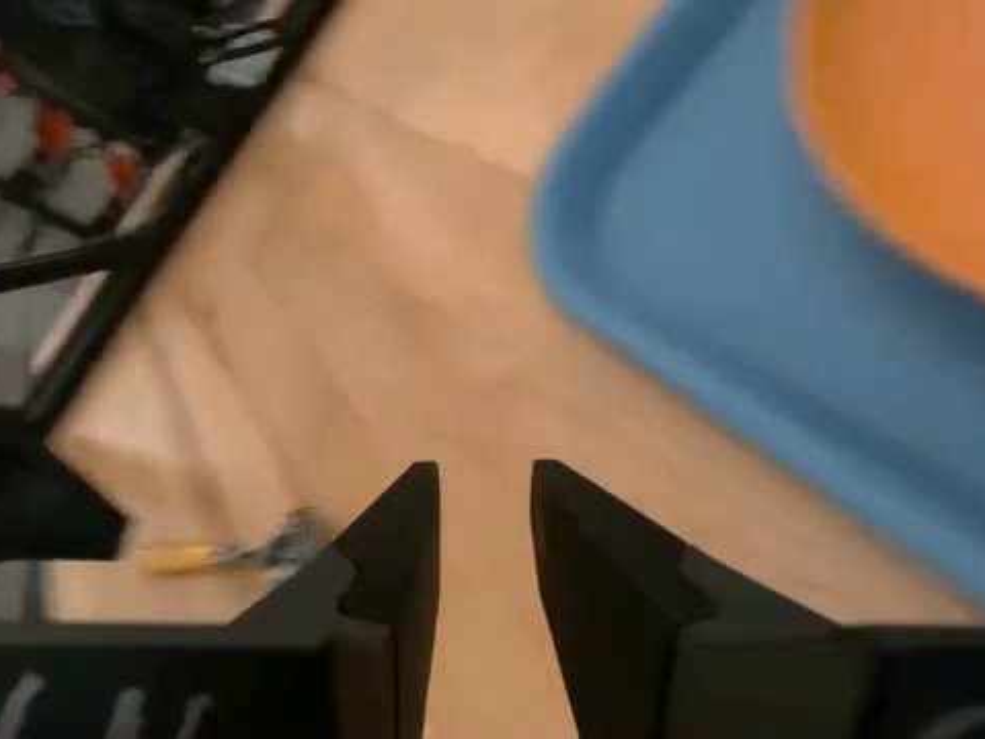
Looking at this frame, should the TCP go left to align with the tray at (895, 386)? no
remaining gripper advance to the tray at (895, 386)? 2.3 inches or so.
